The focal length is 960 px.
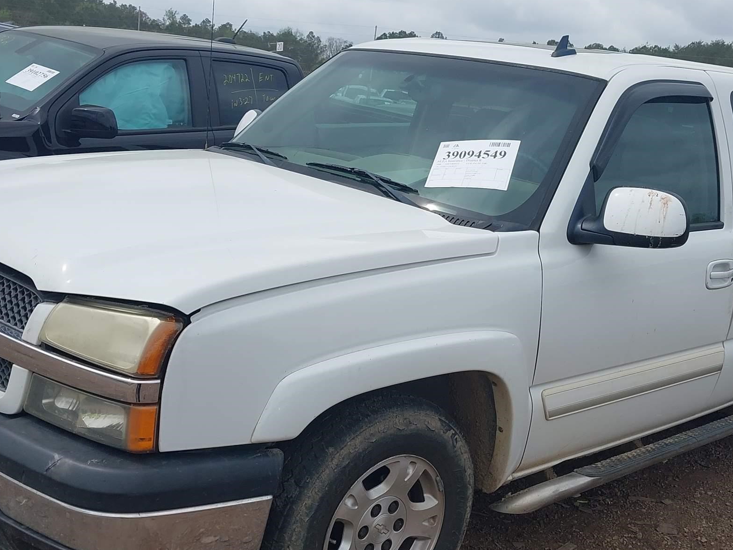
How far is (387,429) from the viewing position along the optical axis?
272cm

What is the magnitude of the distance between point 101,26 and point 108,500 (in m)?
6.14

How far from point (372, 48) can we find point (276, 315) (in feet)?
7.14

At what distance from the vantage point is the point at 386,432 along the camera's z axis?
2.72 m

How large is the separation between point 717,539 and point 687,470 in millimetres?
775

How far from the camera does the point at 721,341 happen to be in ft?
12.7

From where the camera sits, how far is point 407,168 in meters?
3.45

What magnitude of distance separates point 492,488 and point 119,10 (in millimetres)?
12383

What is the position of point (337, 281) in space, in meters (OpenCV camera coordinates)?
(-0.08, 0.02, 2.58)

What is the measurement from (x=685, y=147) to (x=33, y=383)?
8.50 feet

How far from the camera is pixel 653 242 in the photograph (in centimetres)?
307

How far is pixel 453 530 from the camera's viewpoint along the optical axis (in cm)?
306

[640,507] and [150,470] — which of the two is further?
[640,507]

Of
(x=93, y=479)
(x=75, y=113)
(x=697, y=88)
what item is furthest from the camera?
(x=75, y=113)

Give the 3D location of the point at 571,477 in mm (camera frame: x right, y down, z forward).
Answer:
(737, 729, 3392)

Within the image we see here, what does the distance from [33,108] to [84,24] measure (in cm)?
256

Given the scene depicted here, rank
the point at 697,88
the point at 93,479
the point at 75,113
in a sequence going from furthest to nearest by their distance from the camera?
1. the point at 75,113
2. the point at 697,88
3. the point at 93,479

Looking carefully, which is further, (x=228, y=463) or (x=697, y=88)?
(x=697, y=88)

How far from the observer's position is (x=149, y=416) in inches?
89.8

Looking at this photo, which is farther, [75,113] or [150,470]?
[75,113]

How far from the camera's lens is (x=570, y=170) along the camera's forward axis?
3224mm

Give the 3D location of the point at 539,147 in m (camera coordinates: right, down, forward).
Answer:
(0.60, -0.44, 3.33)

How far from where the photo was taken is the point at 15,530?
7.95ft
